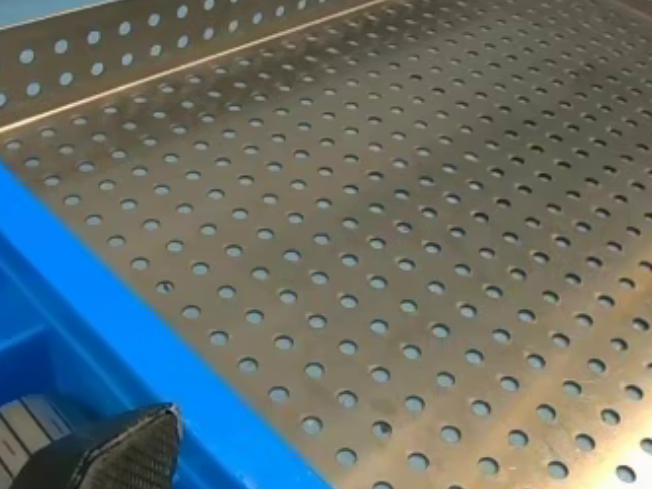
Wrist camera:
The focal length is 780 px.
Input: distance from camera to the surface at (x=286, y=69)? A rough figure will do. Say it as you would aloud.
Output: three hundred ninety-two millimetres
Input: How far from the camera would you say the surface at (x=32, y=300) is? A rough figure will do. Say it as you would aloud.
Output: two hundred five millimetres
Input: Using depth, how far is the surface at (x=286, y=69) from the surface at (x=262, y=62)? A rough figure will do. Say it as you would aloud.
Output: thirteen millimetres
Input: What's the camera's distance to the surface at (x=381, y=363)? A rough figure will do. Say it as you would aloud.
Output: two hundred forty-nine millimetres
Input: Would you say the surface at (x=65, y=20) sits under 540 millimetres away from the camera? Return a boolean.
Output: true
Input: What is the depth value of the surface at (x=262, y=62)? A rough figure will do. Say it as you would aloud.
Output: three hundred ninety-five millimetres
